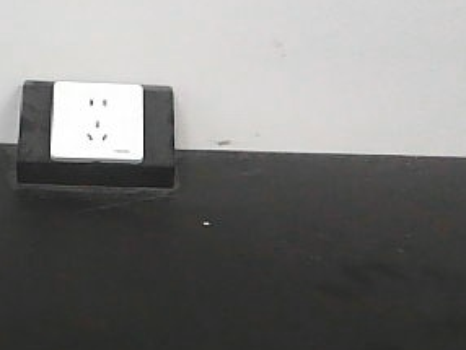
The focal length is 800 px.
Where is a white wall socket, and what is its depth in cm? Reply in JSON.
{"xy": [98, 116], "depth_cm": 76.2}
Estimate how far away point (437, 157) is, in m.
0.850
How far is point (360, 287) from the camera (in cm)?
63.2
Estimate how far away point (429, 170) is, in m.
0.820
